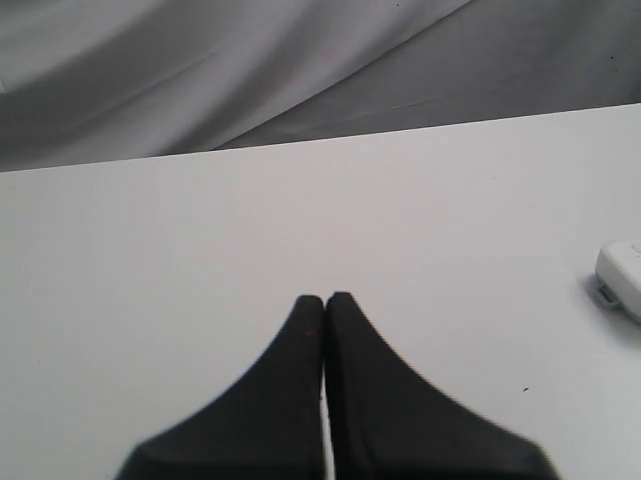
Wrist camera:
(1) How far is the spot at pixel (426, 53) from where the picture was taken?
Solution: approximately 109.4 cm
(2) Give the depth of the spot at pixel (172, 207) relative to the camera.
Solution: approximately 54.1 cm
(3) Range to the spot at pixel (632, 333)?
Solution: approximately 32.5 cm
